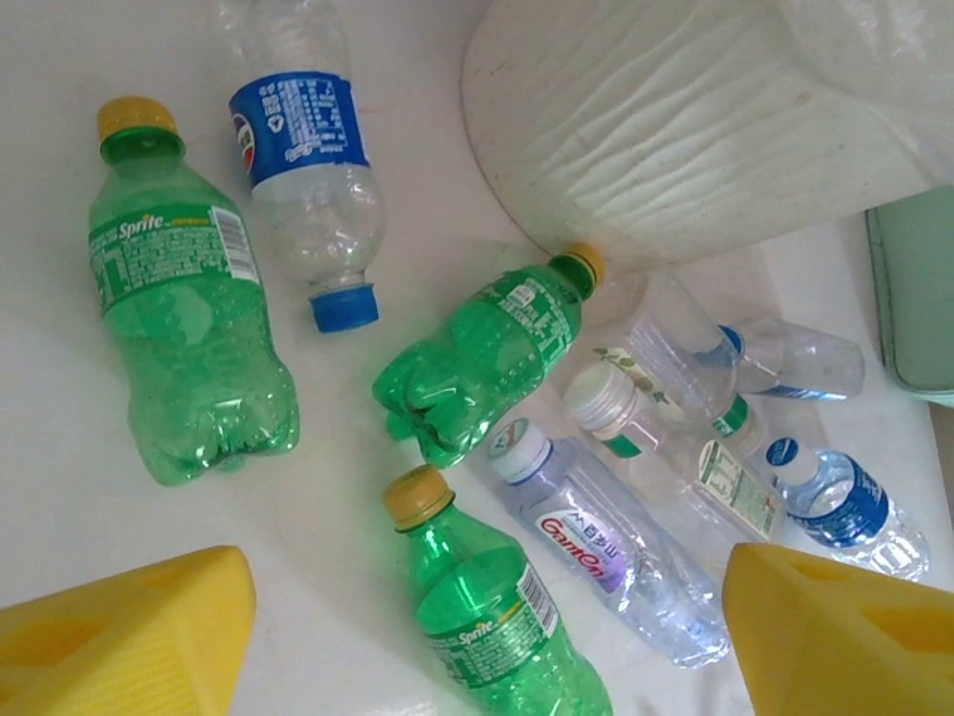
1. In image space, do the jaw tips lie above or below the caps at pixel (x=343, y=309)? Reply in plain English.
In the 2D image, the jaw tips are below the caps at pixel (x=343, y=309).
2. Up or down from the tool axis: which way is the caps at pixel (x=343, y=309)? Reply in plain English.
For pointing at the caps at pixel (x=343, y=309), the required vertical shift in the gripper's own frame is down.
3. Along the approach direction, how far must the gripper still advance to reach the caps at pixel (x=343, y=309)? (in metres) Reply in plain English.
The gripper's remaining advance to be level with the caps at pixel (x=343, y=309) is 0.187 metres.
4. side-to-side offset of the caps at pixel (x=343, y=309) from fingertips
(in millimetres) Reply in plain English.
The sideways correction needed to align the end effector with the caps at pixel (x=343, y=309) is 66 millimetres to the left.
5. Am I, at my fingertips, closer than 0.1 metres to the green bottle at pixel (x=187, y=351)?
No.
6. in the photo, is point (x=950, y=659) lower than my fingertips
Yes.
